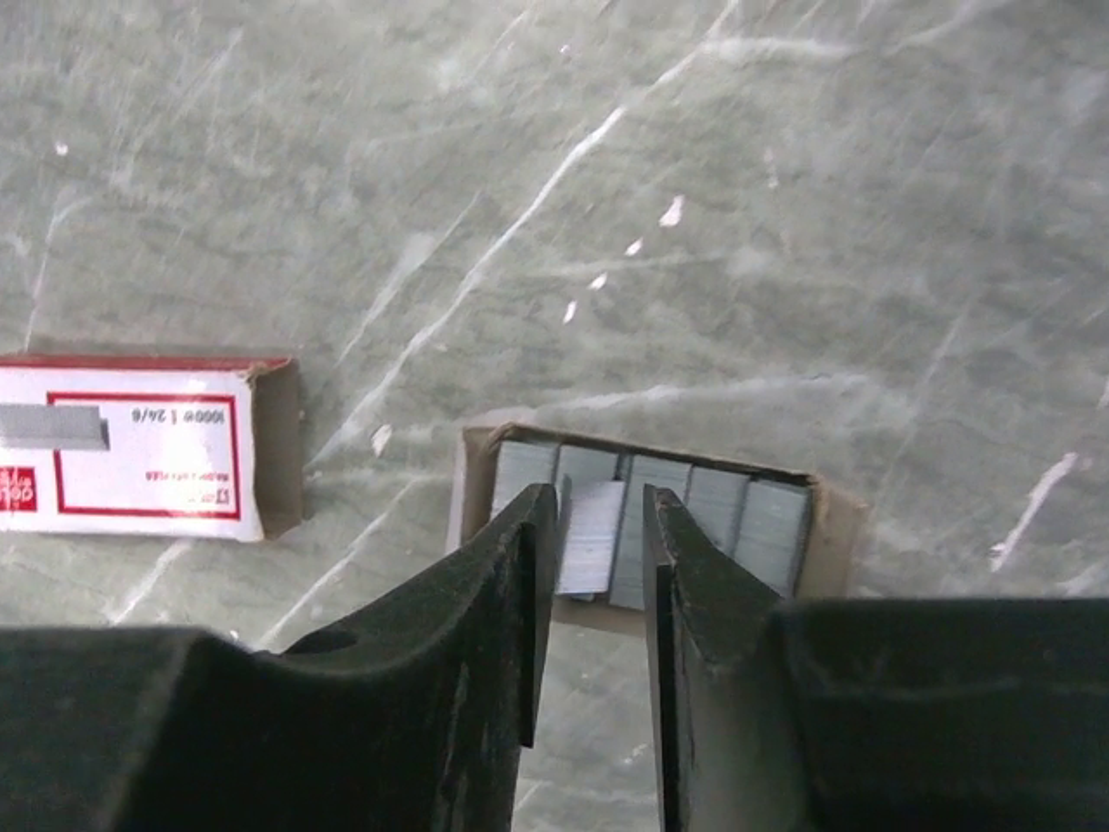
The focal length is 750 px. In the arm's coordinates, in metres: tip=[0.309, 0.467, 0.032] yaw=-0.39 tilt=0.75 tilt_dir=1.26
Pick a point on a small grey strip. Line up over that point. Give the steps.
Small grey strip: pixel (23, 425)
Where the gripper would land: (605, 492)
Gap right in the image ~ -0.126 m
Gap up in the image ~ 0.015 m
Image right, in the arm's axes = (cos(yaw), sin(yaw)) = (cos(-0.39), sin(-0.39)) = (0.925, -0.380)
Image up, in the arm's axes = (-sin(yaw), cos(yaw)) = (0.380, 0.925)
Move = gap right * image right + gap up * image up = -0.126 * (0.925, -0.380) + 0.015 * (0.380, 0.925) = (-0.111, 0.062) m
New position = tip + move = (0.309, 0.467) + (-0.111, 0.062) = (0.198, 0.529) m
Length of the move = sqrt((-0.111)**2 + 0.062**2) = 0.127 m
Lined up to begin with (within 0.02 m)? 0.127 >= 0.02, so no
